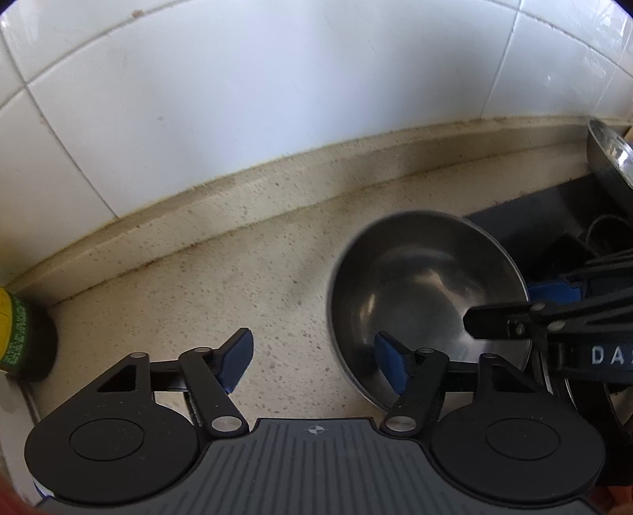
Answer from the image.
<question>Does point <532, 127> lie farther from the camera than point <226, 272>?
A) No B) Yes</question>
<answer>B</answer>
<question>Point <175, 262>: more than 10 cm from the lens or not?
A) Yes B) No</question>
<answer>A</answer>
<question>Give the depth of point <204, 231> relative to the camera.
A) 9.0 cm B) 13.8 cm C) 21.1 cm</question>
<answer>C</answer>
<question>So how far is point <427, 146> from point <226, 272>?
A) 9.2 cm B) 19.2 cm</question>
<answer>B</answer>
